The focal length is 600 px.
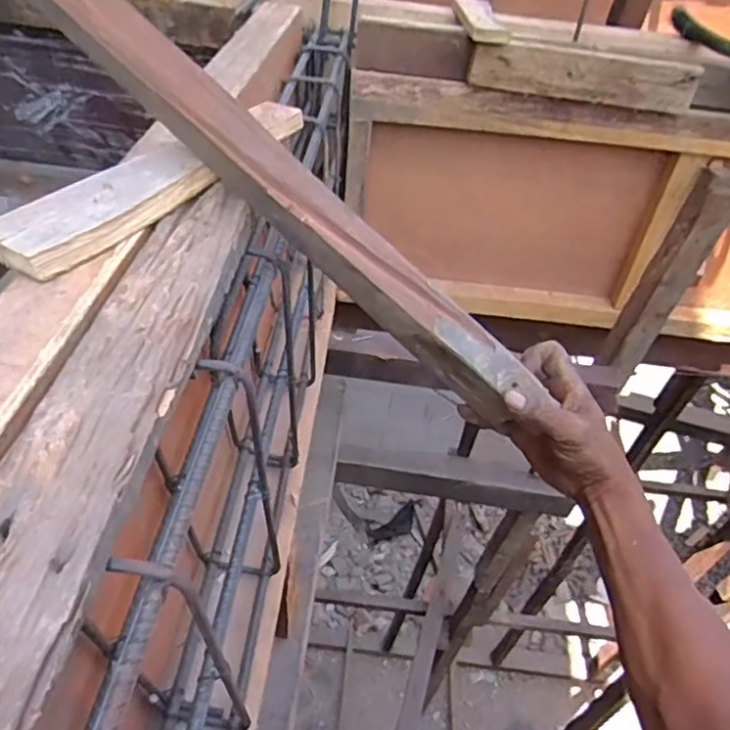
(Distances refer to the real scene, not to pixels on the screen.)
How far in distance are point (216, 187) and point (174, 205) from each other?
0.055 metres

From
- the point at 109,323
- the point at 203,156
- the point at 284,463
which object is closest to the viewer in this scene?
the point at 109,323

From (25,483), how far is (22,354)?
99mm

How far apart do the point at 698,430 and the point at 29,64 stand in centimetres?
229.1

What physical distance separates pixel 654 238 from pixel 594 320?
195 mm

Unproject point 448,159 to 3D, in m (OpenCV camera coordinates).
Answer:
(0.152, -0.376, 1.107)

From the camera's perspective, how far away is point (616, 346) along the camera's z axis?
1.017 meters

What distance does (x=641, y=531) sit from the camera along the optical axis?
47.8 centimetres

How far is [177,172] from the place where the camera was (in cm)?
52.1

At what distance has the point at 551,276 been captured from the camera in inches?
49.13

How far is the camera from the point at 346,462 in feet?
4.004

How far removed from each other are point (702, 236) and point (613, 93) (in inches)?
11.41

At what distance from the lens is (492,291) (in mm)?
1271

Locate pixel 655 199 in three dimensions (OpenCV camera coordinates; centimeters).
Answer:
(53.9, -30.8, 113.3)

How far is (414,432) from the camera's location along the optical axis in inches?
48.57

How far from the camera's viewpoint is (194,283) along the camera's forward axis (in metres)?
0.454

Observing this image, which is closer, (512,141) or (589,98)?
(589,98)

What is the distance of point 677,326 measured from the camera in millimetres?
1280

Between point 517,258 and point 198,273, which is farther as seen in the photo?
point 517,258

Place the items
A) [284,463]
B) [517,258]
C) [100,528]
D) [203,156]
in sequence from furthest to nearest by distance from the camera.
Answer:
[517,258]
[284,463]
[203,156]
[100,528]

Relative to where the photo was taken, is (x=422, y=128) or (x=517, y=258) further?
(x=517, y=258)

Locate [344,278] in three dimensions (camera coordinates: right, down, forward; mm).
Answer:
(-17, -74, 519)

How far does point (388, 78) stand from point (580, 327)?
63.4cm
